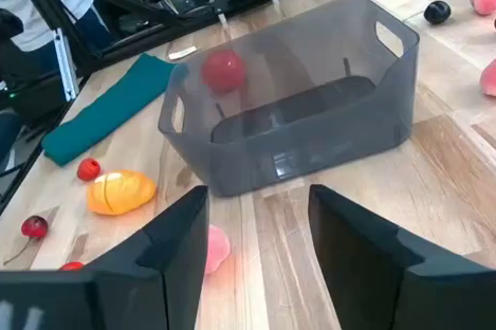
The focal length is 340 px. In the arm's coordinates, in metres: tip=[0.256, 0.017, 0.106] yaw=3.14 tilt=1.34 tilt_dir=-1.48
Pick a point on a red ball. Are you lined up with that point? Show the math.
Red ball: pixel (222, 69)
Where the gripper would land if lowered straight down: below the picture
Gap right in the picture ≈ -0.043 m
Gap up in the picture ≈ 0.270 m
Picture right, in the arm's axes = (cos(yaw), sin(yaw)) = (cos(3.14), sin(3.14)) = (-1.000, 0.002)
Picture up, in the arm's axes = (-sin(yaw), cos(yaw)) = (-0.002, -1.000)
Move = gap right * picture right + gap up * picture up = -0.043 * (-1.000, 0.002) + 0.270 * (-0.002, -1.000) = (0.042, -0.270) m
Target = tip + move = (0.256, 0.017) + (0.042, -0.270) = (0.298, -0.253) m
Length of the move = sqrt(0.042^2 + (-0.270)^2) = 0.273 m
Lined up (within 0.02 m)? 0.273 >= 0.02, so no
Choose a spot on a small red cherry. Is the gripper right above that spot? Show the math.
Small red cherry: pixel (35, 225)
Where the gripper would land if lowered straight down: below the picture
Gap right in the picture ≈ -0.257 m
Gap up in the picture ≈ 0.151 m
Picture right, in the arm's axes = (cos(yaw), sin(yaw)) = (cos(3.14), sin(3.14)) = (-1.000, 0.002)
Picture up, in the arm's axes = (-sin(yaw), cos(yaw)) = (-0.002, -1.000)
Move = gap right * picture right + gap up * picture up = -0.257 * (-1.000, 0.002) + 0.151 * (-0.002, -1.000) = (0.257, -0.152) m
Target = tip + move = (0.256, 0.017) + (0.257, -0.152) = (0.513, -0.135) m
Length of the move = sqrt(0.257^2 + (-0.152)^2) = 0.299 m
Lined up (within 0.02 m)? 0.299 >= 0.02, so no
